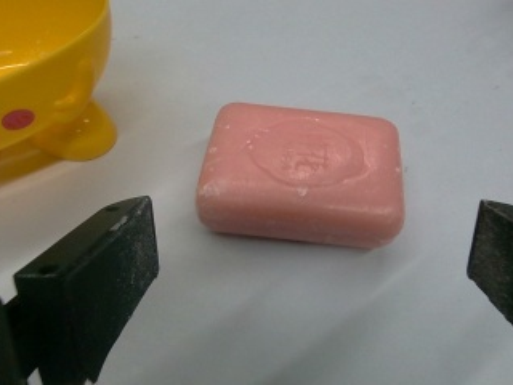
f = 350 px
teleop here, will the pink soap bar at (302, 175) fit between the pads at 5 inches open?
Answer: Yes.
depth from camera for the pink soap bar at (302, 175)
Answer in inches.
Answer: About 5.0 inches.
